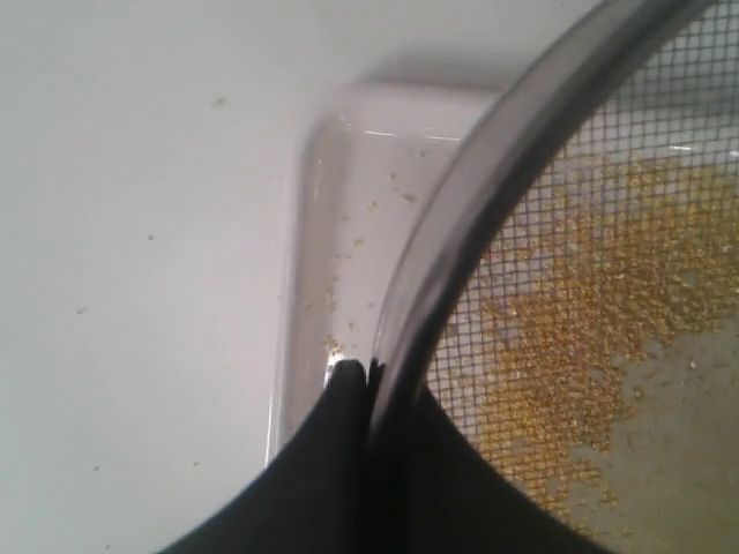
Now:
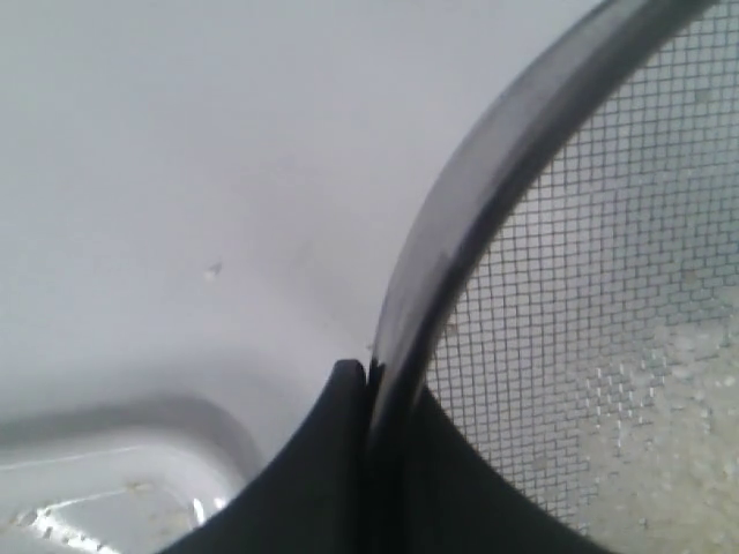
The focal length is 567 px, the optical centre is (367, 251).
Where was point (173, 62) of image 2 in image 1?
out of view
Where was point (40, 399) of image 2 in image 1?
out of view
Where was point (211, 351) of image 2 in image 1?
out of view
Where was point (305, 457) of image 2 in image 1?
on the gripper
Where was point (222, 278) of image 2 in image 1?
out of view
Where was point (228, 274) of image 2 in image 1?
out of view
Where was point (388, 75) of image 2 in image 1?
out of view
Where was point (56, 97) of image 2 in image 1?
out of view
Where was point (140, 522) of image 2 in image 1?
out of view
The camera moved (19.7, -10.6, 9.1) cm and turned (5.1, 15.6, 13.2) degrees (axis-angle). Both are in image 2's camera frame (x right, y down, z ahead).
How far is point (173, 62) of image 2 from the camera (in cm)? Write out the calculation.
In image 1: out of view, so can't triangulate
Estimated depth ≈ 16.9 cm
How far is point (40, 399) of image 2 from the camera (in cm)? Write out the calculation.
In image 1: out of view, so can't triangulate
Estimated depth ≈ 16.1 cm
